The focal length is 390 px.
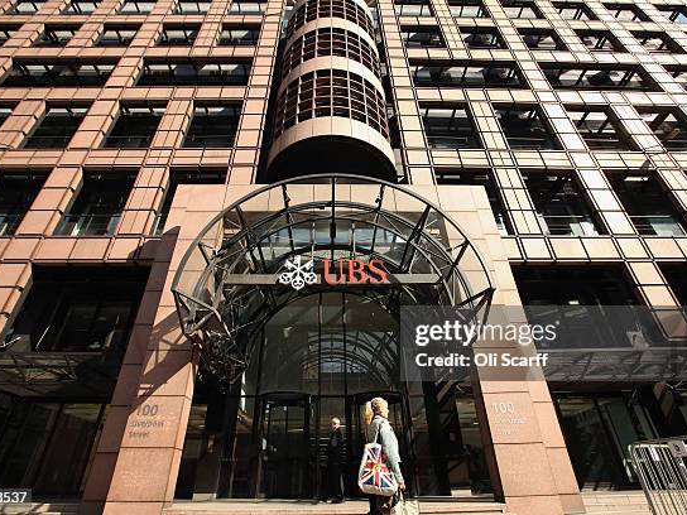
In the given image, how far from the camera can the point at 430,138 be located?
22375mm

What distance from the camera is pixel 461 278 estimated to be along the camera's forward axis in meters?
12.0

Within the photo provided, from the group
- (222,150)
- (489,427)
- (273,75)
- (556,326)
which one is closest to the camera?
(489,427)

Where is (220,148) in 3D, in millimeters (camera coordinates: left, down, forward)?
(6296, -5574, 19832)

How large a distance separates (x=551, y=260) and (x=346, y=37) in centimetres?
1702

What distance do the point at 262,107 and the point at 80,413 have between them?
55.6 feet

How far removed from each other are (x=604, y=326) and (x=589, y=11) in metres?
28.0

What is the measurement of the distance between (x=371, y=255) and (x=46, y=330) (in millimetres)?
13537

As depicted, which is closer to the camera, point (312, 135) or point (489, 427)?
point (489, 427)

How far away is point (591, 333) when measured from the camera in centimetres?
1644

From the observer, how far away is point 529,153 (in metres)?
20.3

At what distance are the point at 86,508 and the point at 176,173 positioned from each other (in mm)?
14199

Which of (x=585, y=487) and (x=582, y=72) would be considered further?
(x=582, y=72)

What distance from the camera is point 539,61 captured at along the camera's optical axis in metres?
25.9

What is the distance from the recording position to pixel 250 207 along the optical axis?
47.2ft

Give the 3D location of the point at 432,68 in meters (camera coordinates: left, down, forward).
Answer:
(-5.86, -12.51, 26.22)

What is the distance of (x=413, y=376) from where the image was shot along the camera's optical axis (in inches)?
593

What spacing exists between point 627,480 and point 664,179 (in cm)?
1405

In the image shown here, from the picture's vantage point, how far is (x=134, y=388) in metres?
11.9

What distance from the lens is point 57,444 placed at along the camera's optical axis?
559 inches

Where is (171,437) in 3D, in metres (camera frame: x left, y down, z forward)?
(4.53, 4.71, 10.15)

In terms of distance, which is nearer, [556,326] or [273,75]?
[556,326]

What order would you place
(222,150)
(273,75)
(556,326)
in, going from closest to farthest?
(556,326), (222,150), (273,75)
